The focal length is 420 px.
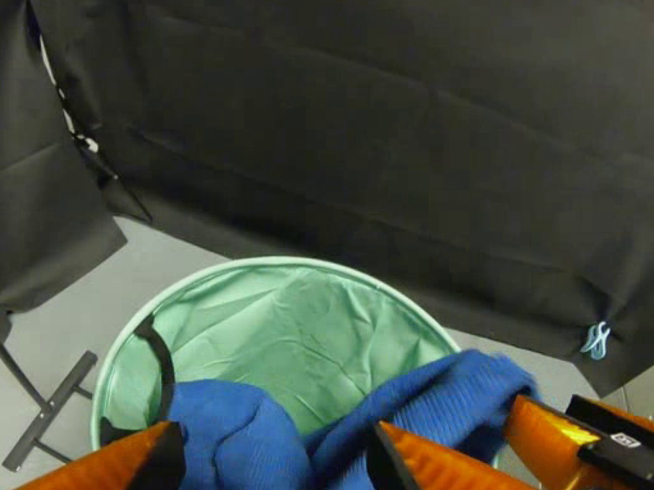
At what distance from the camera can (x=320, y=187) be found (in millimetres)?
865

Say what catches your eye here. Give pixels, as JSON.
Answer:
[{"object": "green hamper", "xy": [286, 325]}]

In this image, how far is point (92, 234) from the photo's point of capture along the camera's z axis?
89.7 centimetres

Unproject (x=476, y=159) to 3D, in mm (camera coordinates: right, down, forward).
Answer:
(298, -190, 755)

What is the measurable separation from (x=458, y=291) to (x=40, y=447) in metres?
1.127

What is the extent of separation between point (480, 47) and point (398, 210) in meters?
0.434

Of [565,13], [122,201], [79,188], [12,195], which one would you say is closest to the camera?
[565,13]

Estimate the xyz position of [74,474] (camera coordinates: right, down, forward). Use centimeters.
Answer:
(-7.7, 8.2, 9.1)

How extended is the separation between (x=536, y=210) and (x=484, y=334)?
1.770ft

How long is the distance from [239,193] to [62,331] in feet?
1.901

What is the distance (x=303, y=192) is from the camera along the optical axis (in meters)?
0.883

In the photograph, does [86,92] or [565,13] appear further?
[86,92]

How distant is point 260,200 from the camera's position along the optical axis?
0.916 meters

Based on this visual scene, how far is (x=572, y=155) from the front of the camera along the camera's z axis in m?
0.700

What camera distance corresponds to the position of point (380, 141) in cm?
75.7

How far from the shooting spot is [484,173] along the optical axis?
777 millimetres

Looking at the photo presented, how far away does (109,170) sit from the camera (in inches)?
34.59

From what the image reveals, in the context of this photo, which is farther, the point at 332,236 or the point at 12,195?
the point at 332,236
